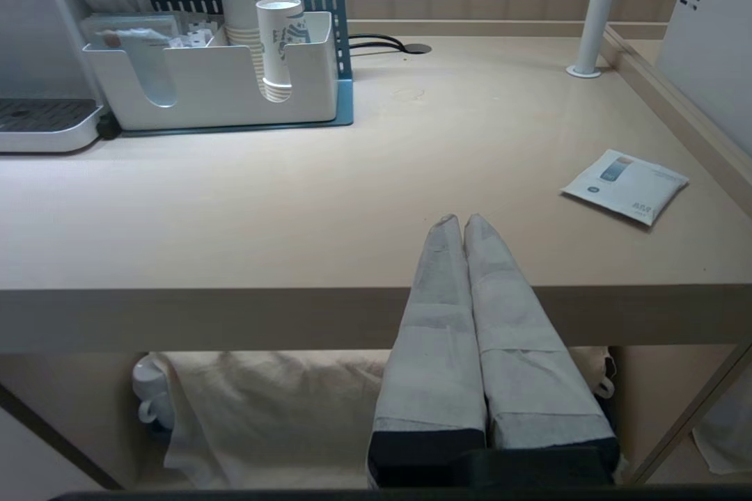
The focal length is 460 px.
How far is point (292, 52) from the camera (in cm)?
53.5
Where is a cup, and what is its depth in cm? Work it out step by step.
Position in the image: (294, 35)
Opposite edges: (261, 45), (310, 38)
Size in pixels = sqrt((310 - 261)^2 + (45 - 38)^2) = 49 px
True size: about 5.7 cm
Depth = focal length * true size / size in pixels = 460 * 5.7 / 49 = 53.5 cm
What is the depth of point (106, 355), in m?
0.654
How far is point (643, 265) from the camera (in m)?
0.407
